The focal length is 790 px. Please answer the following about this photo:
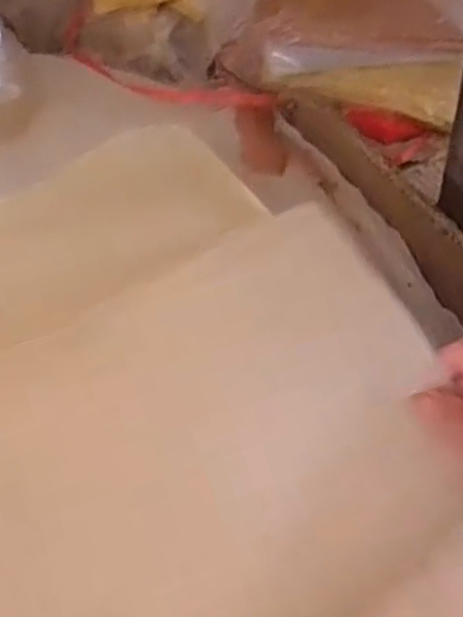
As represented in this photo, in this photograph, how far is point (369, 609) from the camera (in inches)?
17.72

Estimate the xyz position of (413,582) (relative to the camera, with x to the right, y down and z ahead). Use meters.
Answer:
(0.102, 0.154, 0.448)

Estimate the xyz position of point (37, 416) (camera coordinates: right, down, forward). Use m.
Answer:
(-0.122, 0.067, 0.492)

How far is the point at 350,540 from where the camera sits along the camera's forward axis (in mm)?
465

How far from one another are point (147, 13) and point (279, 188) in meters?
0.309

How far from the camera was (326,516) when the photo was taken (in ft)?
1.550

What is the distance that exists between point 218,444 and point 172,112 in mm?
419

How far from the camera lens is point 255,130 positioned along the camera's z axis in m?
0.775

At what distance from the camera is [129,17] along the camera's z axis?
0.897m

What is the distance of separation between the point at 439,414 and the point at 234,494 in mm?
139

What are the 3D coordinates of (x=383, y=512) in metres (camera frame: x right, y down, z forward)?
(0.088, 0.118, 0.460)

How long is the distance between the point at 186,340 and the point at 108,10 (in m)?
0.550

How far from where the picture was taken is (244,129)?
774 millimetres

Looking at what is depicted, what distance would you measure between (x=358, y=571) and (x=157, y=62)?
651 mm

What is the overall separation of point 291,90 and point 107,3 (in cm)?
30.2

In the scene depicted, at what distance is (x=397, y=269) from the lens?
2.266 ft

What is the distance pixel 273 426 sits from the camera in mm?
490

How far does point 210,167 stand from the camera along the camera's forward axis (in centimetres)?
62.1
